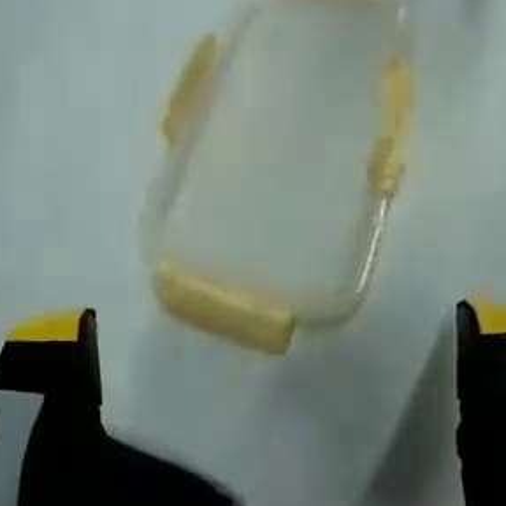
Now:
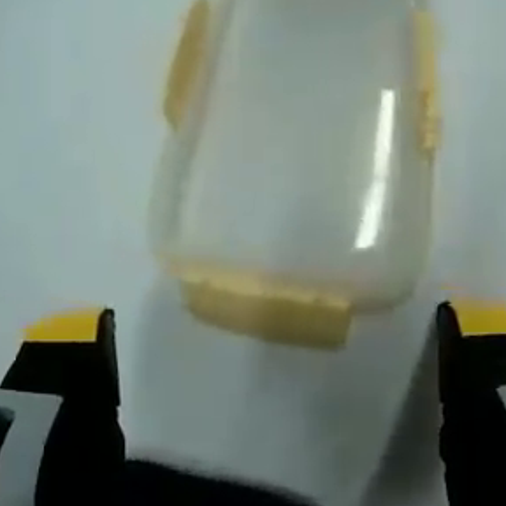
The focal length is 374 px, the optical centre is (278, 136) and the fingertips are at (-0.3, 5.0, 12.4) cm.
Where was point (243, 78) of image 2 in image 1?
[237, 109]
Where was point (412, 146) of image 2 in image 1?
[373, 186]
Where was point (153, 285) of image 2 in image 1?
[138, 283]
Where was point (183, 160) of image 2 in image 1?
[176, 175]
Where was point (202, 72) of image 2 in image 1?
[203, 100]
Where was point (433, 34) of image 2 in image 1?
[408, 88]
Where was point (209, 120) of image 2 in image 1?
[203, 143]
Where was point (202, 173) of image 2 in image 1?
[191, 189]
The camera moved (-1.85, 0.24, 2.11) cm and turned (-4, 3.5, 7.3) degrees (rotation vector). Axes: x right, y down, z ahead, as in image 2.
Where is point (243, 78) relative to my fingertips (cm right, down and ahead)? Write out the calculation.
Same point in image 1: (237, 109)
Lens distortion: small
Corrected for the turn = (237, 109) rotated by (4, -3.5, -7.3) degrees = (209, 89)
Shift in x = 209 − 243 = -34 px
Pixels from centre = 209 − 278 = -69 px
Depth = (focal length × move right − pixels from centre × move ahead) / shift = (374 × (-1.85) − (-69) × 2.11) / (-34) = (-691.9 − (-145.59)) / (-34) = -546.31 / (-34) = 16.1 cm
Right of the camera = (x − centre x) × depth / focal length = (243 − 278) × 16.1 / 374 = -1.5 cm
Down from the camera = (y − centre y) × depth / focal length = (78 − 136) × 16.1 / 374 = -2.5 cm
From the fingertips = (right, down, depth) − fingertips = (-1.5, -2.5, 16.1) − (-0.3, 5.0, 12.4) = (-1.2, -7.5, 3.7) cm
Between the fingers? no
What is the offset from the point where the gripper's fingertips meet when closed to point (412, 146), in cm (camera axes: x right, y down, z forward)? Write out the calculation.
Same point in image 1: (373, 186)
Lens distortion: small
Corrected for the turn = (373, 186) rotated by (4, -3.5, -7.3) degrees = (352, 148)
Shift in x = 352 − 412 = -60 px
Pixels from centre = 352 − 278 = 74 px
Depth = (focal length × move right − pixels from centre × move ahead) / shift = (374 × (-1.85) − 74 × 2.11) / (-60) = (-691.9 − 156.14) / (-60) = -848.04 / (-60) = 14.1 cm
Right of the camera ≈ 5.3 cm
Down from the camera ≈ 0.4 cm
From the fingertips = (right, down, depth) − fingertips = (5.3, 0.4, 14.1) − (-0.3, 5.0, 12.4) = (5.6, -4.6, 1.7) cm
Between the fingers? no
